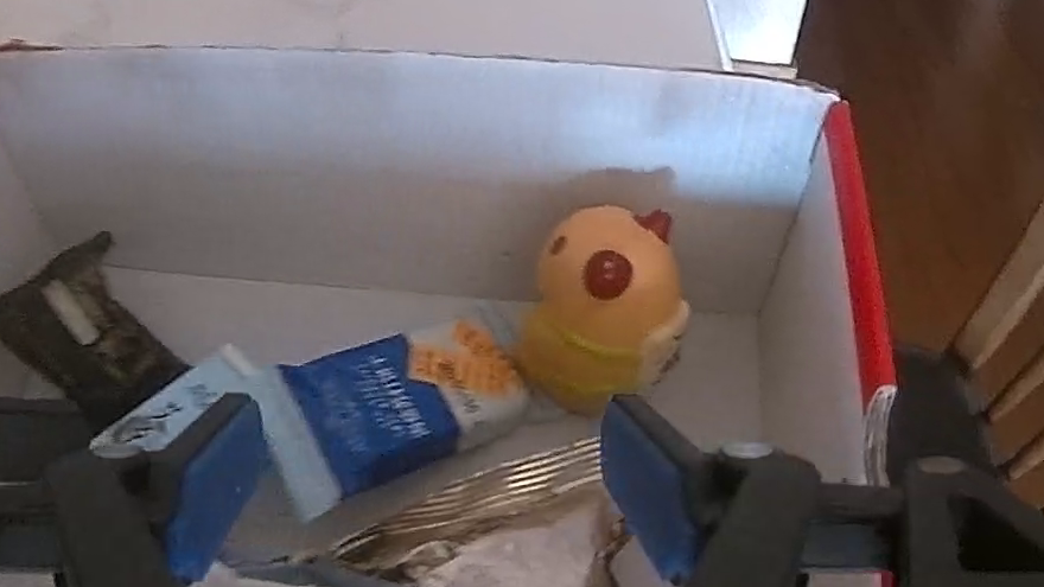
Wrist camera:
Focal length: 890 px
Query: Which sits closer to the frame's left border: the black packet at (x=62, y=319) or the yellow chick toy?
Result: The black packet.
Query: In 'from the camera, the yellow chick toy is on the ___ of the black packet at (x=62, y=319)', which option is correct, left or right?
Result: Right.
